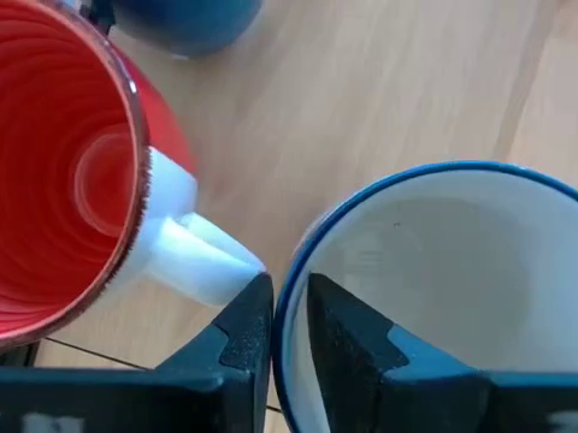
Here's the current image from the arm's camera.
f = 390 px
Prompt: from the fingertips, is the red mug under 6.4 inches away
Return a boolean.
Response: True

